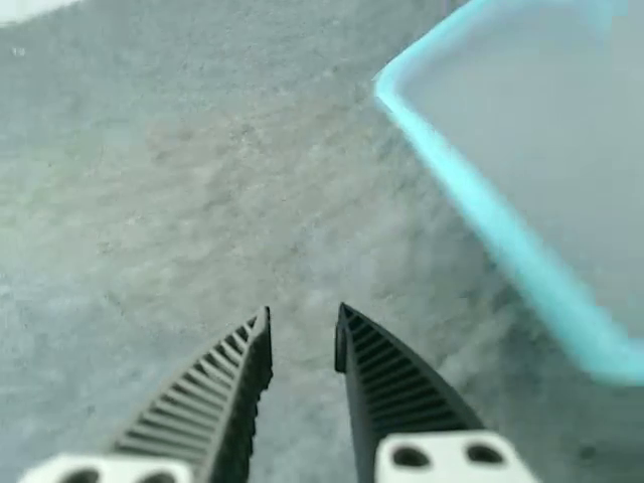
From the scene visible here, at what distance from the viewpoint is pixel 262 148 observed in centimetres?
26.6

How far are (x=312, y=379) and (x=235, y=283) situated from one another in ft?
0.217

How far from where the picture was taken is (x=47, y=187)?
11.90 inches

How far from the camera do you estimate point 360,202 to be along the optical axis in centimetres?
23.7

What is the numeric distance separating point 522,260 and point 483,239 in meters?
0.019

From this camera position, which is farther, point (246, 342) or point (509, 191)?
point (509, 191)

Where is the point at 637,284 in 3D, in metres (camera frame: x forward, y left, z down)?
(0.192, -0.133, 0.016)

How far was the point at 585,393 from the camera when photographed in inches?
7.37

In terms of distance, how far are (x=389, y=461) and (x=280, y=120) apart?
231 mm

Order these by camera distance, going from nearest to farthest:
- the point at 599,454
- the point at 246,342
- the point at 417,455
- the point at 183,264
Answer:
the point at 417,455
the point at 246,342
the point at 599,454
the point at 183,264

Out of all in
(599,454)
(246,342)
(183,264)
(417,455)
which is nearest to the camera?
(417,455)

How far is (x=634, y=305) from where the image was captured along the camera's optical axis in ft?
0.623

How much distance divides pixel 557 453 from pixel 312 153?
0.183 m

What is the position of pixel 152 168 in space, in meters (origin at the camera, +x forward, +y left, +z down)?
(0.283, 0.105, -0.048)

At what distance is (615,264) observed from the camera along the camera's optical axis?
0.644ft

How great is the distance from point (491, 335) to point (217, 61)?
0.241 m

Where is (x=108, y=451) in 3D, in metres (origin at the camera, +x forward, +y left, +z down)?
(0.077, 0.036, 0.035)

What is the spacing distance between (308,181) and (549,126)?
0.123 m

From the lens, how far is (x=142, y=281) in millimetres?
261

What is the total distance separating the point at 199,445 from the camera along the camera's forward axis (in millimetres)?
79

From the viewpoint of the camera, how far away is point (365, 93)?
256 mm

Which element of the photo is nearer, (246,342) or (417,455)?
(417,455)
